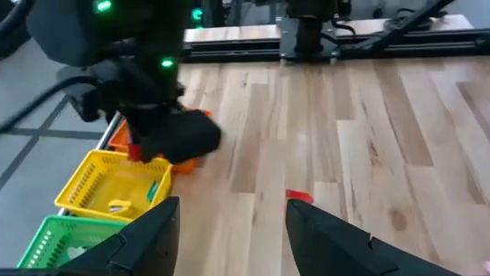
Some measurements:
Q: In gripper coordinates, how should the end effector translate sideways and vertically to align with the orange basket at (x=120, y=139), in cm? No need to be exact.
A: 17 cm left, 8 cm down
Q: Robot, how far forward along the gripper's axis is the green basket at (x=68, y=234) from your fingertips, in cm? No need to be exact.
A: 27 cm
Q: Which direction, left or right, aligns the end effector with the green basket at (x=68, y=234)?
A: left
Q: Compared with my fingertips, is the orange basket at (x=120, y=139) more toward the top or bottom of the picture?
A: top
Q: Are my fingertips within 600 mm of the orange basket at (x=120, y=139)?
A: yes
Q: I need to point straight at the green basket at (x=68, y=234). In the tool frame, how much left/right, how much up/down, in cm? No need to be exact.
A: 22 cm left, 19 cm down
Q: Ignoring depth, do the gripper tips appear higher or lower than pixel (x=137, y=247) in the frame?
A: higher
